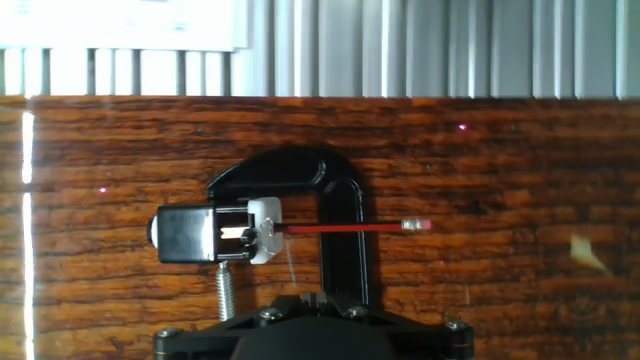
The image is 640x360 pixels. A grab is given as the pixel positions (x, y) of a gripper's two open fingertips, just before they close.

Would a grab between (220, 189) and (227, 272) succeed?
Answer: Yes

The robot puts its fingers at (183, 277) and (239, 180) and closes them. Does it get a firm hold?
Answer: Yes

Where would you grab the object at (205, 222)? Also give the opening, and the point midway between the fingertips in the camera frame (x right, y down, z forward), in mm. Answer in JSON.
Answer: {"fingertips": [[302, 209], [303, 244]], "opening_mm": 28, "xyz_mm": [-16, 40, 356]}

